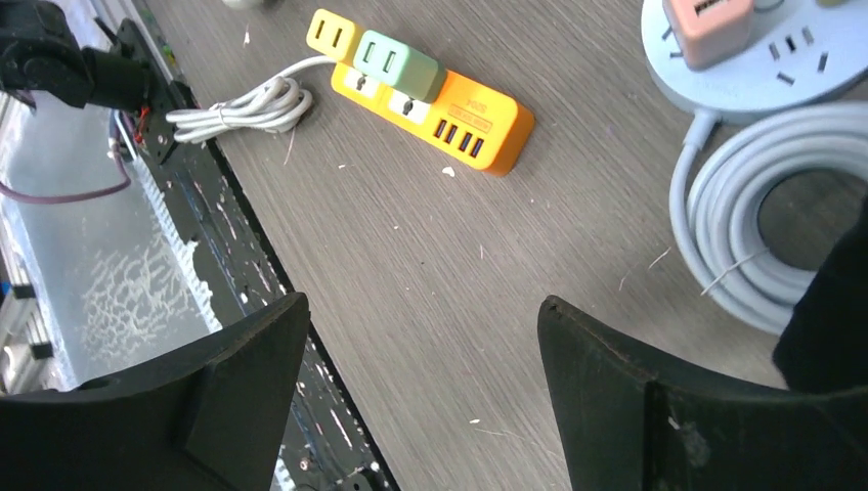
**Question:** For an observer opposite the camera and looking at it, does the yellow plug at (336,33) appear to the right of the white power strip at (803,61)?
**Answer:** Yes.

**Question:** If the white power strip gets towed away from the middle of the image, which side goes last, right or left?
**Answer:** Left.

